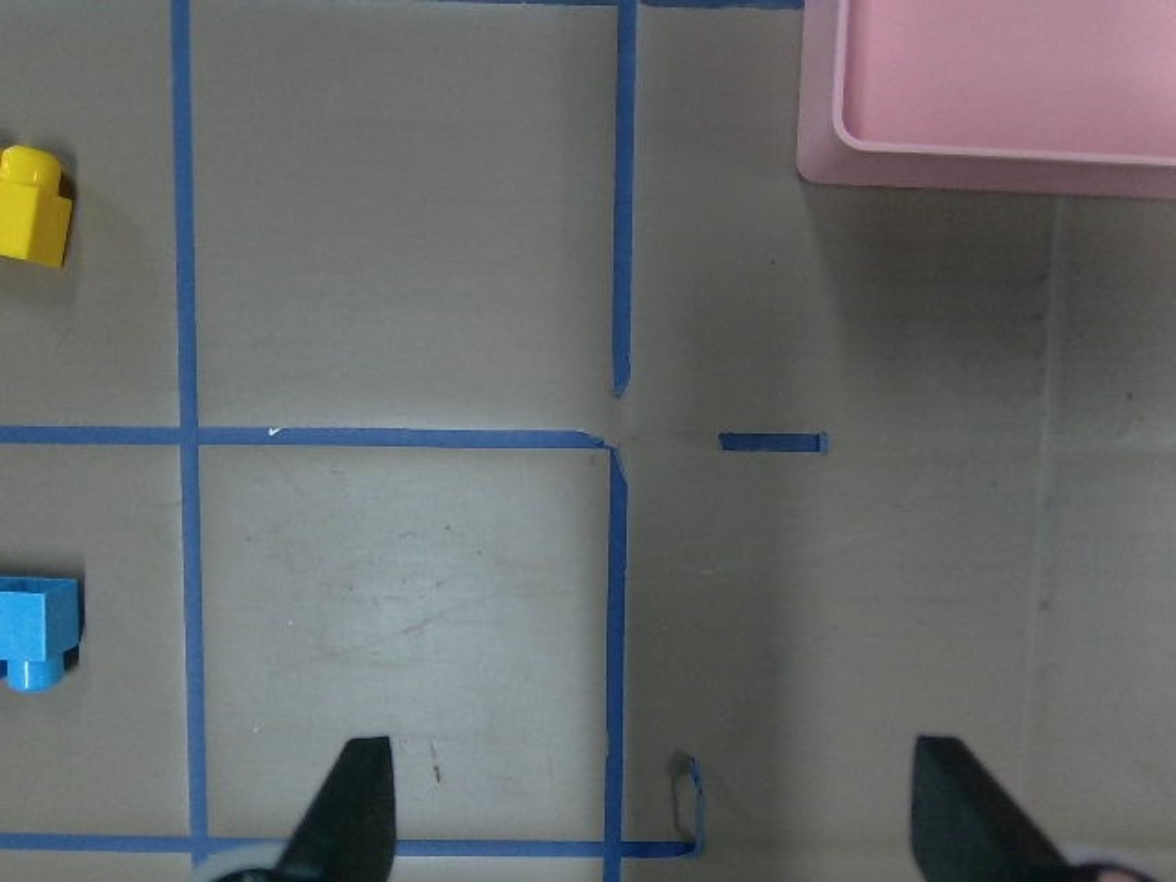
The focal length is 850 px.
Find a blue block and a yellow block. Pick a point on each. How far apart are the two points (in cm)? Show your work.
Blue block: pixel (37, 633), depth ≈ 45.3 cm
Yellow block: pixel (33, 201), depth ≈ 43.5 cm
Offset across the image ≈ 22.6 cm
Depth offset = 45.3 - 43.5 = 1.8 cm
Straight-line distance = sqrt(offset across the image^2 + depth offset^2) = sqrt(22.6^2 + 1.8^2) = 22.7 cm
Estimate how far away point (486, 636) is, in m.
0.487
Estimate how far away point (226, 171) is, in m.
0.465
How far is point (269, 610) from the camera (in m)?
0.485
